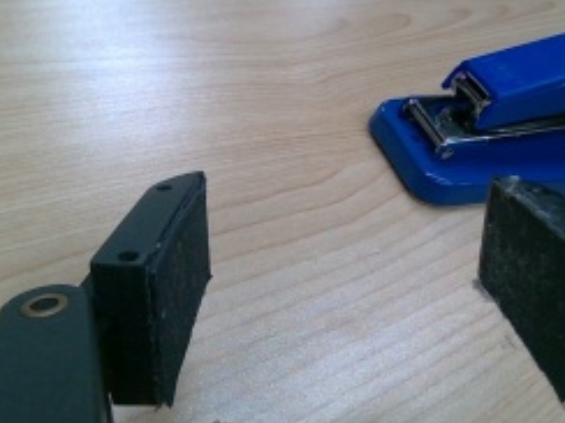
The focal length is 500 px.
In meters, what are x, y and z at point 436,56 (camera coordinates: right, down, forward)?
(0.077, -0.078, 0.248)

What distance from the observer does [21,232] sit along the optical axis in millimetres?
137

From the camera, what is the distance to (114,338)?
7.0 cm

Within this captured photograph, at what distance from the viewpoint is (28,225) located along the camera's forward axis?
0.14 m

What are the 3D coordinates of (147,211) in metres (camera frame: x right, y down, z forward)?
(-0.022, 0.000, 0.084)

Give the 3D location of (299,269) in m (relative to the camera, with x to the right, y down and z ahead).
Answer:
(0.005, 0.017, 0.146)

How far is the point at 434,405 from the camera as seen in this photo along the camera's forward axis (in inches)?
4.94

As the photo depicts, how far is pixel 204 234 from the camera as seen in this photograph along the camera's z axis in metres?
0.10

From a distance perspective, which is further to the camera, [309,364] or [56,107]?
[56,107]

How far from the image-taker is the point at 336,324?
0.446 ft

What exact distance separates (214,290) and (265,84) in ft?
0.33

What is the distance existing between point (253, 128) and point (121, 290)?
0.401 ft

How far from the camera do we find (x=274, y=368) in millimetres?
124

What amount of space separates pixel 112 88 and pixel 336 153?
0.09 meters

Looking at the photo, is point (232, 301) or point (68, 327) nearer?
point (68, 327)

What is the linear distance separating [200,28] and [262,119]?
0.07 m

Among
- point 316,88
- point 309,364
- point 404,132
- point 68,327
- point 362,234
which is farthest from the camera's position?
point 316,88

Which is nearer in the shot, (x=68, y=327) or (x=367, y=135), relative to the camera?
(x=68, y=327)

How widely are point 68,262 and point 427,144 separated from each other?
12.1 centimetres

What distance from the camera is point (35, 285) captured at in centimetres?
12.7

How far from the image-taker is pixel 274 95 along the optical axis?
0.656ft

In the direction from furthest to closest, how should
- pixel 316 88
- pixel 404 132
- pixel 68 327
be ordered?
pixel 316 88, pixel 404 132, pixel 68 327
